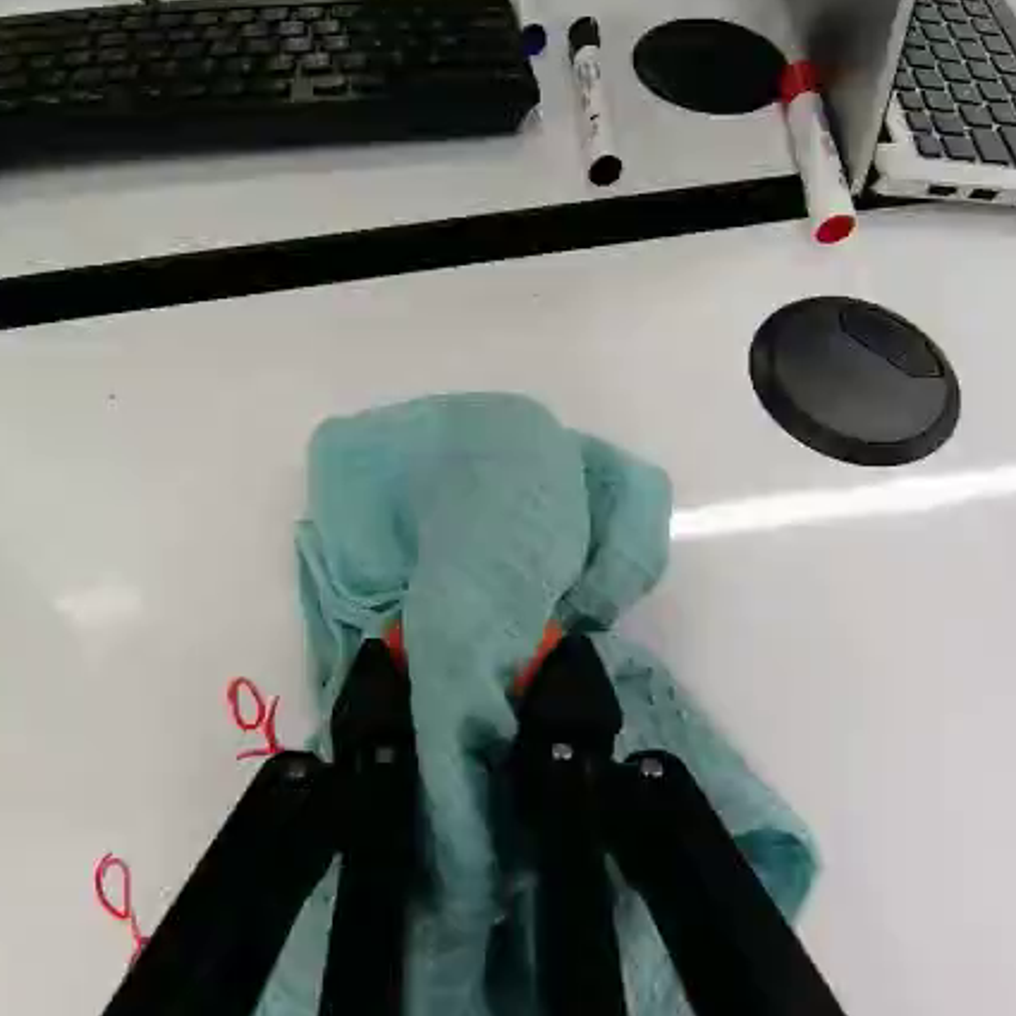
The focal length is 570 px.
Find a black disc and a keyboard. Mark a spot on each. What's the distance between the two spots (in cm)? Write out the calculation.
Black disc: pixel (847, 374), depth: about 25.1 cm
Keyboard: pixel (981, 99), depth: about 30.0 cm
Offset across the image: about 20.0 cm
Depth offset = 30.0 - 25.1 = 4.9 cm
Total distance = sqrt(offset across the image^2 + depth offset^2) = sqrt(20.0^2 + 4.9^2) = 20.6 cm
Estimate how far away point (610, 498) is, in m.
0.16
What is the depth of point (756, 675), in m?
0.21
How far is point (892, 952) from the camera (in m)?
0.17
